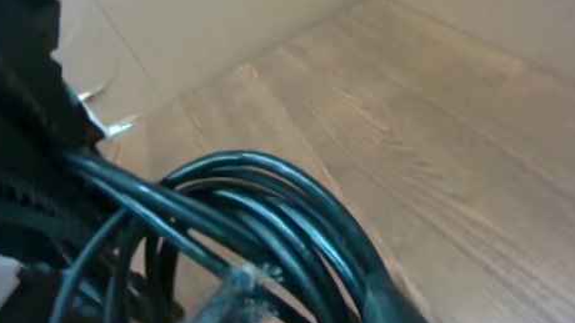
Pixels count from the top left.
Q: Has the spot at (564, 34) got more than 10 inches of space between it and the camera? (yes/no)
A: yes
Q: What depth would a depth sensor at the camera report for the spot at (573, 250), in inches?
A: 16.1 inches
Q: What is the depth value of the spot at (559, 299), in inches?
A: 15.0 inches
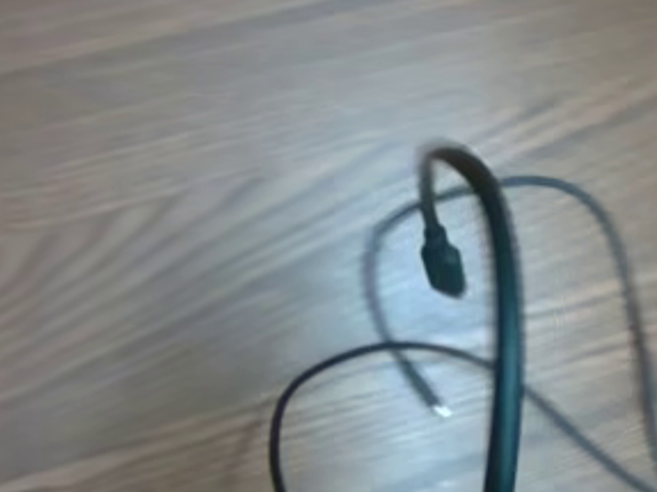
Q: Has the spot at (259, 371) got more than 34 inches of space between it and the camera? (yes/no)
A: no
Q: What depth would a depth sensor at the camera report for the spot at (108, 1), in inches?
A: 18.2 inches
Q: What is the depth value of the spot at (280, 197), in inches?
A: 17.6 inches
